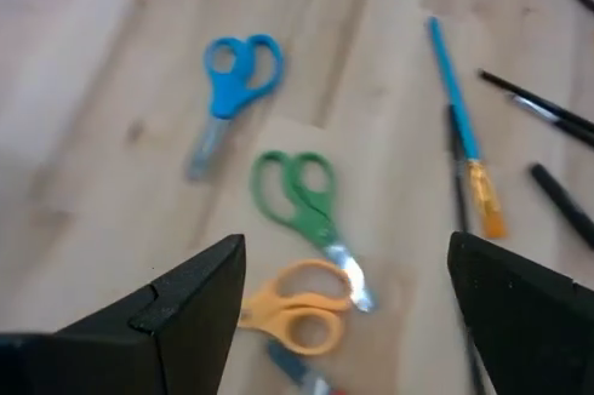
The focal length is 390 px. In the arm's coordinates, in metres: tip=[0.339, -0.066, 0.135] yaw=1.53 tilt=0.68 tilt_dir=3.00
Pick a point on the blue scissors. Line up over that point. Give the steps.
Blue scissors: at (234, 96)
Going straight down, the gripper lands at: (310, 285)
Gap right in the picture ≈ -0.055 m
Gap up in the picture ≈ 0.130 m
Picture right, in the arm's axes = (cos(yaw), sin(yaw)) = (cos(1.53), sin(1.53)) = (0.041, 0.999)
Picture up, in the arm's axes = (-sin(yaw), cos(yaw)) = (-0.999, 0.041)
Move = gap right * picture right + gap up * picture up = -0.055 * (0.041, 0.999) + 0.130 * (-0.999, 0.041) = (-0.132, -0.050) m
Goal = tip + move = (0.339, -0.066) + (-0.132, -0.050) = (0.207, -0.116) m
Length of the move = sqrt((-0.132)^2 + (-0.050)^2) = 0.141 m
Already lined up (within 0.02 m)? 0.141 >= 0.02, so no
